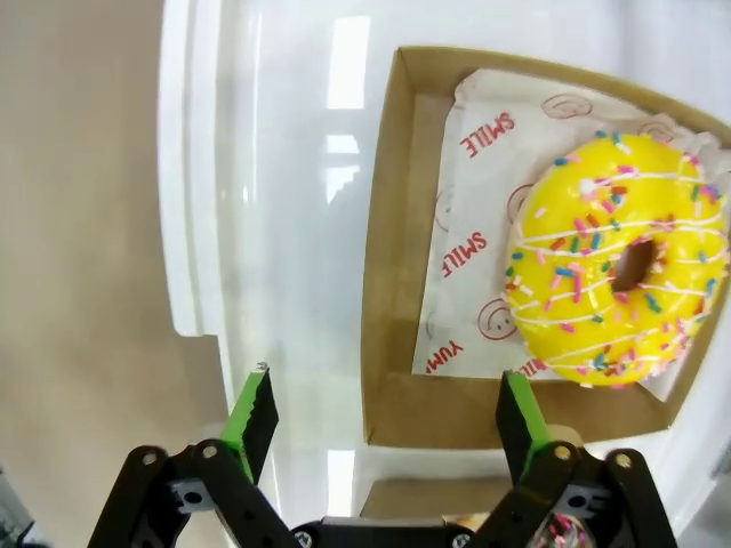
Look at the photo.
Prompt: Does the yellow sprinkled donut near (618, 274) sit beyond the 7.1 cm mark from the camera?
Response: Yes

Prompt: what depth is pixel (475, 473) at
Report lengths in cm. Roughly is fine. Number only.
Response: 18

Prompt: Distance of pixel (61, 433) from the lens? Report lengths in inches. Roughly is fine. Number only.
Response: 8

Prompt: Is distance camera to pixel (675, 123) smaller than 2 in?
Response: No

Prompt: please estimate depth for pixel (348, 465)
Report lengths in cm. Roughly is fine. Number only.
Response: 19

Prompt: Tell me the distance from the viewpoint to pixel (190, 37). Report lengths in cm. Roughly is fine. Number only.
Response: 11

